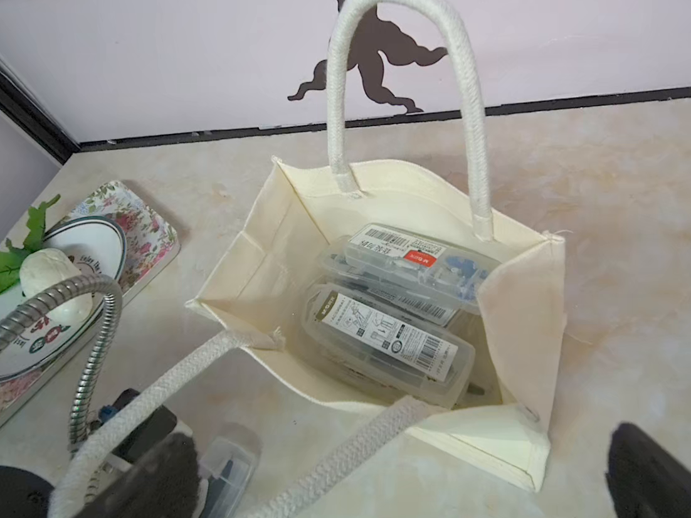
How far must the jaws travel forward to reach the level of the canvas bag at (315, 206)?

248 millimeters

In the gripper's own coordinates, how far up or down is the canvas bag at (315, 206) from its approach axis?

down: 60 millimeters

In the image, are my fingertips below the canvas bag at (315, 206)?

yes

